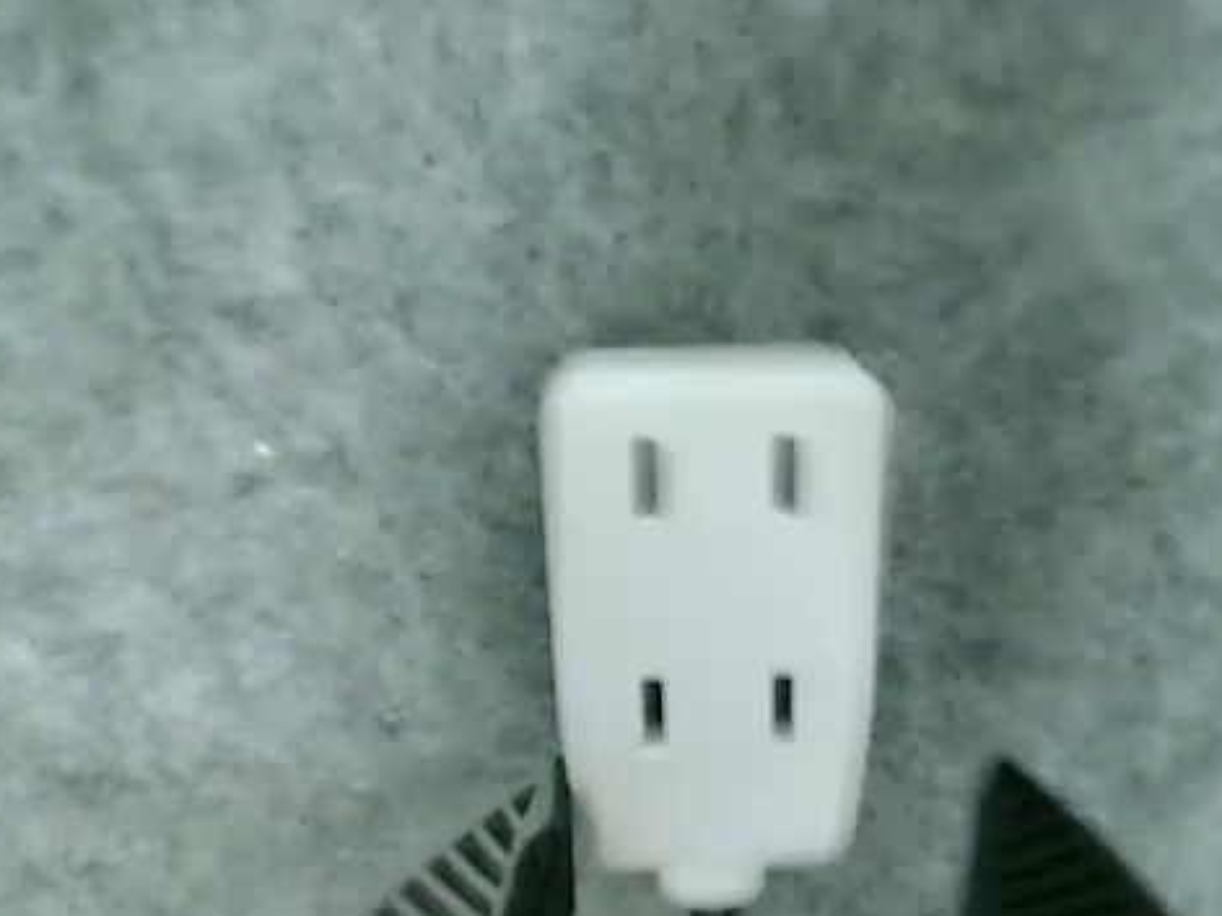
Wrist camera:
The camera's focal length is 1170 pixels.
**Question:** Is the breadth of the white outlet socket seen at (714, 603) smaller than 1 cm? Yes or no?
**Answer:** No

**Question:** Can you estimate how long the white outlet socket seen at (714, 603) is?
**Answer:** ~5.7 cm

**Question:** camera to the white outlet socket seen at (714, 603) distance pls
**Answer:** ~10.8 cm

